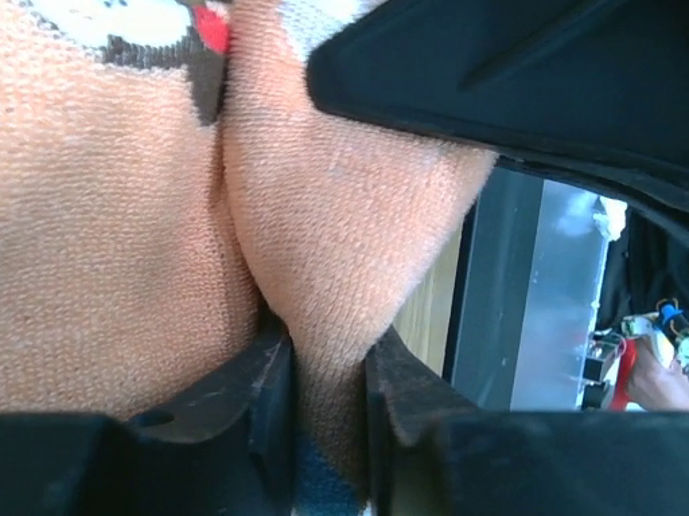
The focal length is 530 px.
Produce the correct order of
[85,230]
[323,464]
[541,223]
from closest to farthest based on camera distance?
1. [85,230]
2. [323,464]
3. [541,223]

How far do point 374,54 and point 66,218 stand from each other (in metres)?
0.066

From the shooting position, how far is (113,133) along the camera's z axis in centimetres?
9.1

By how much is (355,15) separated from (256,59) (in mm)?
24

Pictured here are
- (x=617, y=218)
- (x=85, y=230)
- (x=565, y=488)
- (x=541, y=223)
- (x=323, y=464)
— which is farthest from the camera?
(x=617, y=218)

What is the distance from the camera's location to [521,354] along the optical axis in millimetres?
422

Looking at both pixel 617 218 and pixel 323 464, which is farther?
pixel 617 218

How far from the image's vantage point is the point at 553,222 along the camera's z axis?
0.445m

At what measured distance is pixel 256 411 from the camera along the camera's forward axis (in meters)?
0.080

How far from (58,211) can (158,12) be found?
0.040m

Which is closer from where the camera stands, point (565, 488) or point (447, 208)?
point (565, 488)

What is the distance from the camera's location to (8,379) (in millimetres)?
88

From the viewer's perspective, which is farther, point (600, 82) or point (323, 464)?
point (323, 464)

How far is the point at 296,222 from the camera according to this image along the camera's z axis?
111mm

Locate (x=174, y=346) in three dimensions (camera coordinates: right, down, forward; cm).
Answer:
(-3.7, 1.9, 11.5)

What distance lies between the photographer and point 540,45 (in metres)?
0.096

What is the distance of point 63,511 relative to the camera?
0.033m

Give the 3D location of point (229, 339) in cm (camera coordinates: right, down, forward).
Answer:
(-2.7, 1.9, 12.5)

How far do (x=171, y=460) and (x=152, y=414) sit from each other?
0.108 ft

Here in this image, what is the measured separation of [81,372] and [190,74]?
0.061m

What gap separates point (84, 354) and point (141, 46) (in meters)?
0.057

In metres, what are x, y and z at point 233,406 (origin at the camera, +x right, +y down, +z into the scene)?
(-0.017, 0.023, 0.080)

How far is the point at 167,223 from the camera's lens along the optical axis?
108 millimetres
